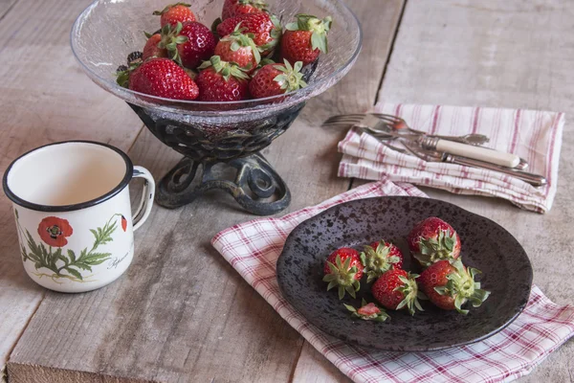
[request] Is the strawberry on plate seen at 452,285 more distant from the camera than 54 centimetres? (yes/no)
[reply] yes
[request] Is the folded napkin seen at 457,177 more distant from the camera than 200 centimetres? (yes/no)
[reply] no
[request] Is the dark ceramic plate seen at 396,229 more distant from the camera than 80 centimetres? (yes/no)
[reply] yes
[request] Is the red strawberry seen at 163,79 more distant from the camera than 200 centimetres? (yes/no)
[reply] no
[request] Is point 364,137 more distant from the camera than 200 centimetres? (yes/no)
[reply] no
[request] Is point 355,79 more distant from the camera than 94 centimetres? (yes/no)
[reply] yes
